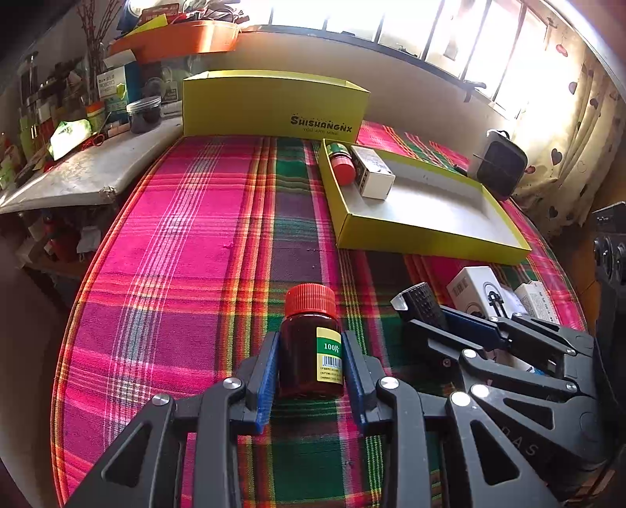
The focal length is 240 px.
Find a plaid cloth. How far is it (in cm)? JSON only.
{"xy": [227, 223], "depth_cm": 18.7}
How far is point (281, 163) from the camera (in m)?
0.258
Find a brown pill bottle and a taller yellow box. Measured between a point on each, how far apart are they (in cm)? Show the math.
Brown pill bottle: at (309, 348), depth ≈ 10.0 cm
Taller yellow box: at (264, 103), depth ≈ 26.8 cm
Difference across the image ≈ 27.8 cm
Depth difference = 26.8 - 10.0 = 16.8 cm
Total distance = √(difference across the image² + depth difference²) = √(27.8² + 16.8²) = 32.5 cm
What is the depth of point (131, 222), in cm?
16.9
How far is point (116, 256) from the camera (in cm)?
14.7
